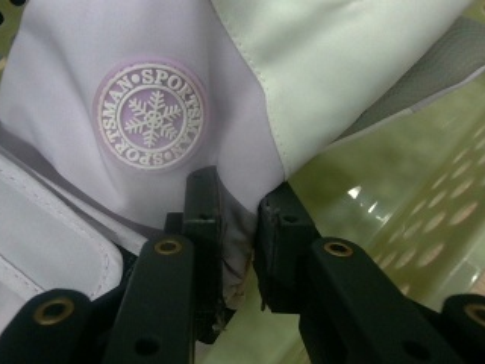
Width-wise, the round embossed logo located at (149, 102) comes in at 2.9 cm.
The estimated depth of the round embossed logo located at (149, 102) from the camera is 8.8 cm.
